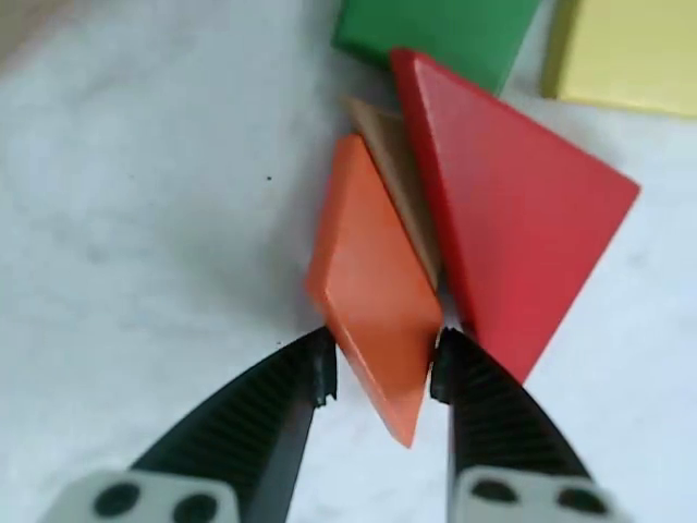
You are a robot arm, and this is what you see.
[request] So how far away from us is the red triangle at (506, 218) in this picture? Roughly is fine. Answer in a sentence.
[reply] In this image, the depth of the red triangle at (506, 218) is roughly 106 mm.
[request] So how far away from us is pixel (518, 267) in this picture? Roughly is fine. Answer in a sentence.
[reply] In this image, the depth of pixel (518, 267) is roughly 112 mm.
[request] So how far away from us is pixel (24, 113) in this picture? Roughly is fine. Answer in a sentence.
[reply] In this image, the depth of pixel (24, 113) is roughly 97 mm.
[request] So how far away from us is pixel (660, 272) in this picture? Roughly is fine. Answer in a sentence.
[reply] In this image, the depth of pixel (660, 272) is roughly 132 mm.
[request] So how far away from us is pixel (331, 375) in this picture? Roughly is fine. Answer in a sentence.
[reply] In this image, the depth of pixel (331, 375) is roughly 119 mm.
